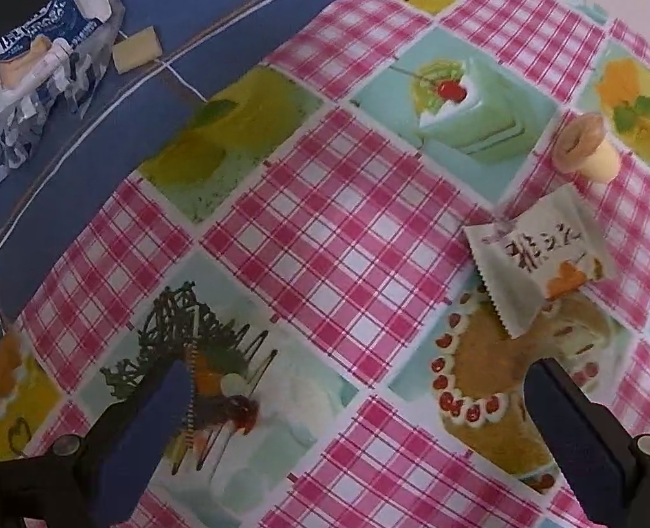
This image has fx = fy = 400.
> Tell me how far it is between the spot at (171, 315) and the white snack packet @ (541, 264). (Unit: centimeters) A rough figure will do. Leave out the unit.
20
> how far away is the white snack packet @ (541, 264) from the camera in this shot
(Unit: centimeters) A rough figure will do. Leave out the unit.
19
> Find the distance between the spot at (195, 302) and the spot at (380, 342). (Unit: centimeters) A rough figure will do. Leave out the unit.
10
